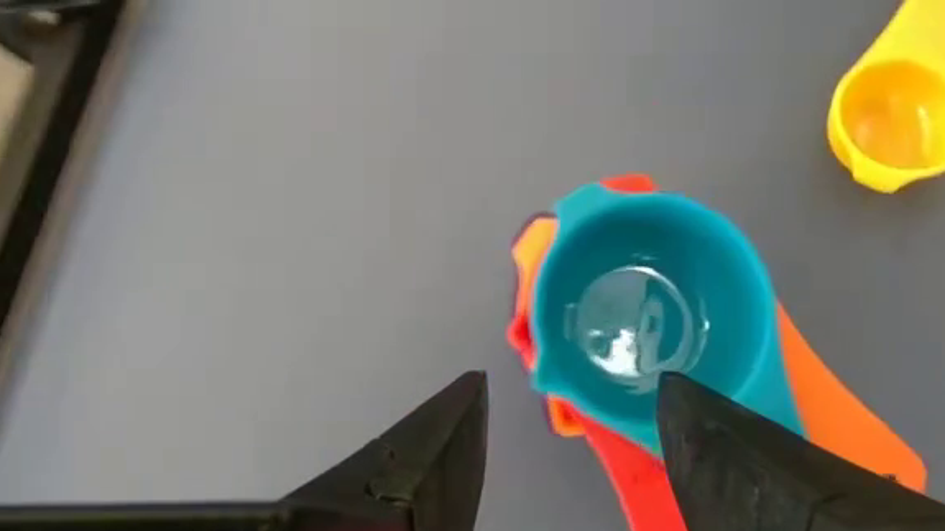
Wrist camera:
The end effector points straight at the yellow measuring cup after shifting 13.0 centimeters right and 4.9 centimeters up.
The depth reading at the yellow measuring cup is 19.4 centimeters.
